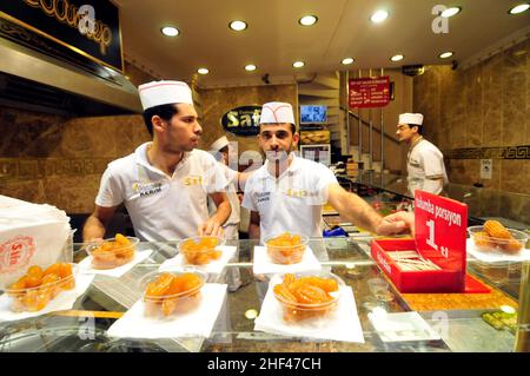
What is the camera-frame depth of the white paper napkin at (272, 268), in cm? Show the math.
Opposite edges: (252, 263), (321, 263)
Actual size across the view ~ 23.8 cm
Size in the image = 321 - 252 = 69 px
Focal length ~ 290 px
Depth = focal length * actual size / size in the image = 290 * 23.8 / 69 = 100.0 cm
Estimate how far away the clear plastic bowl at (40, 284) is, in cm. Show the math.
Opposite edges: (12, 308), (73, 266)
Actual size across the view ~ 19.7 cm
Size in the image = sqrt((73 - 12)**2 + (308 - 266)**2) = 74 px
Depth = focal length * actual size / size in the image = 290 * 19.7 / 74 = 77.2 cm
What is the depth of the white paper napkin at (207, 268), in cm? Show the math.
Opposite edges: (158, 268), (235, 254)
Actual size across the view ~ 29.1 cm
Size in the image = sqrt((235 - 158)**2 + (268 - 254)**2) = 78 px
Depth = focal length * actual size / size in the image = 290 * 29.1 / 78 = 108.2 cm
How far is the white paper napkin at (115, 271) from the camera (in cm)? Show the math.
Opposite edges: (77, 264), (149, 256)
Actual size across the view ~ 26.5 cm
Size in the image = sqrt((149 - 77)**2 + (264 - 256)**2) = 72 px
Depth = focal length * actual size / size in the image = 290 * 26.5 / 72 = 106.7 cm
